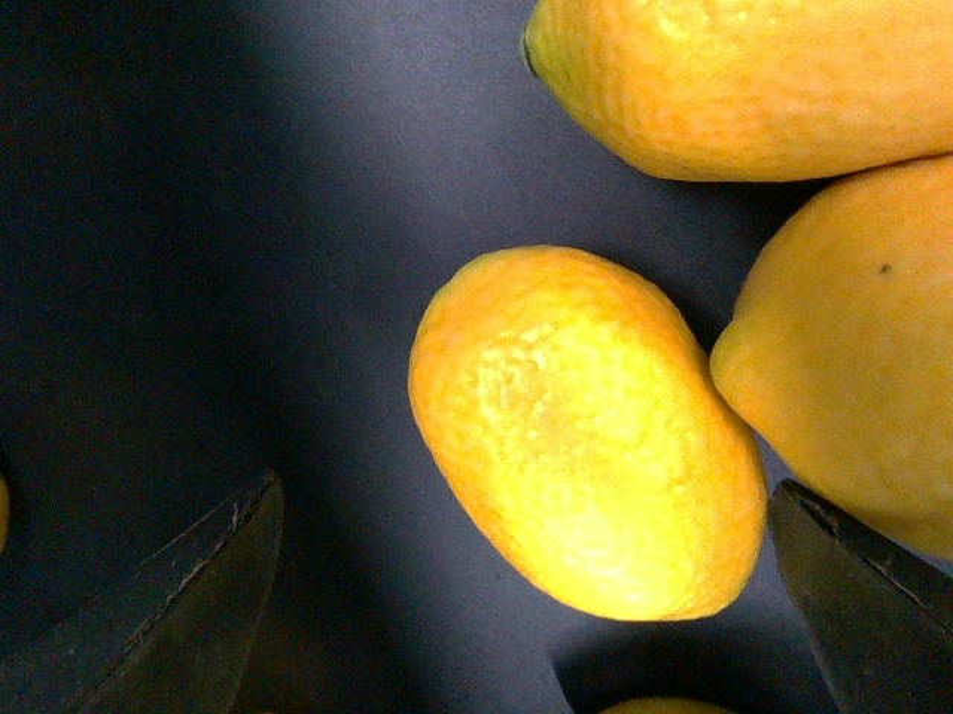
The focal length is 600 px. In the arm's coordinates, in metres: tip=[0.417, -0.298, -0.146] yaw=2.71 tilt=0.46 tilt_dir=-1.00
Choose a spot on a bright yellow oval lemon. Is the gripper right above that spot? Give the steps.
Bright yellow oval lemon: pixel (588, 432)
Going straight down, the gripper lands at: (524, 494)
Offset right in the picture ≈ 0.010 m
Offset up in the picture ≈ 0.012 m
Picture right, in the arm's axes = (cos(yaw), sin(yaw)) = (cos(2.71), sin(2.71)) = (-0.908, 0.418)
Picture up, in the arm's axes = (-sin(yaw), cos(yaw)) = (-0.418, -0.908)
Move = offset right × picture right + offset up × picture up = 0.010 × (-0.908, 0.418) + 0.012 × (-0.418, -0.908) = (-0.014, -0.007) m
New position = tip + move = (0.417, -0.298) + (-0.014, -0.007) = (0.403, -0.305) m
Distance to move = √((-0.014)² + (-0.007)²) = 0.016 m
Lined up (within 0.02 m)? 0.016 < 0.02, so yes
